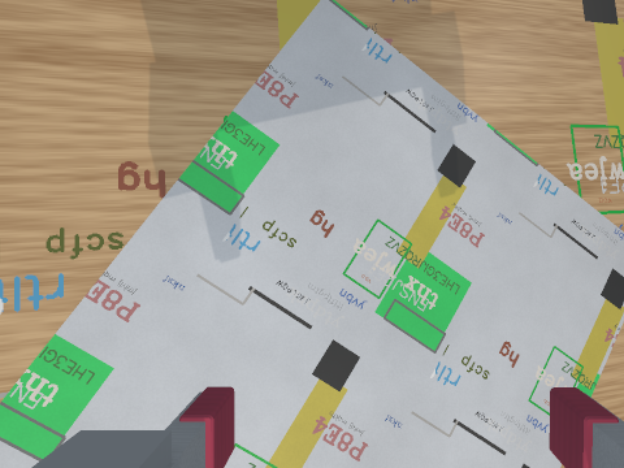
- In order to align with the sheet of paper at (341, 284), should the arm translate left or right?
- Left.
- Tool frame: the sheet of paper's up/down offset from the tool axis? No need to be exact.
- 28 mm up.
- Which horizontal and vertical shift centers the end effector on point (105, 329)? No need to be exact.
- 100 mm to the left and 15 mm up.
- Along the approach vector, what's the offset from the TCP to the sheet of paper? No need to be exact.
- 63 mm.
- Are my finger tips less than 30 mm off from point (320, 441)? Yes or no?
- No.
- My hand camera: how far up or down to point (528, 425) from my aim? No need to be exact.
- 39 mm down.
